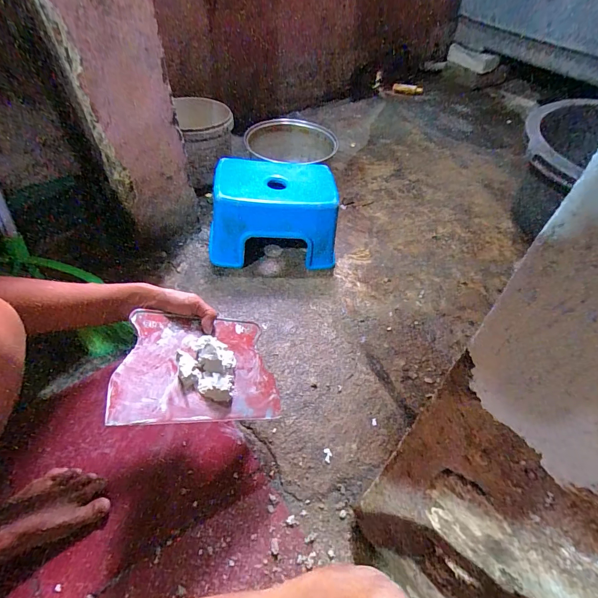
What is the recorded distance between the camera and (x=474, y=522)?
0.211 metres

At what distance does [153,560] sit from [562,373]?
1.778ft

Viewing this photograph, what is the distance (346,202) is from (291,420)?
647mm

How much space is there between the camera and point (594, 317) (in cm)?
9.7

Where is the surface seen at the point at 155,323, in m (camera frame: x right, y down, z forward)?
(-0.183, 0.031, 0.456)

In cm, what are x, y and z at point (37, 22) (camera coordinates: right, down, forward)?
(-35.8, -37.9, 48.8)

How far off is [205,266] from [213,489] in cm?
44.6

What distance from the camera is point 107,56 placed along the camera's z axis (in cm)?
53.9

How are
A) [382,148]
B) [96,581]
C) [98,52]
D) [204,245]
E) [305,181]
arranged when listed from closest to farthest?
1. [96,581]
2. [98,52]
3. [305,181]
4. [204,245]
5. [382,148]

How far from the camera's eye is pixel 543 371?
120 millimetres

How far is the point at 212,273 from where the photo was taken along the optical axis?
77.2 cm

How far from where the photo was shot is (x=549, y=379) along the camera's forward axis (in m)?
0.119

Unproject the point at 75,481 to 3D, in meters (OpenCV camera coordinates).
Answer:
(-0.309, 0.252, 0.493)

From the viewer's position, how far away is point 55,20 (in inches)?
19.18

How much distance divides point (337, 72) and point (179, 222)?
0.813 meters

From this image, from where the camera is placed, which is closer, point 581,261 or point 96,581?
point 581,261

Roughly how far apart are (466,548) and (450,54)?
5.738 feet

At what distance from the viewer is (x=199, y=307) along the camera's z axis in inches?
18.87

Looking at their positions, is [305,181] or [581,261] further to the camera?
[305,181]

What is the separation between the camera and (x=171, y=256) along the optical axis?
0.781 meters

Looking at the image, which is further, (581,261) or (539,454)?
(539,454)

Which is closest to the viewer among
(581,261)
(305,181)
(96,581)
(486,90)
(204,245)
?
(581,261)
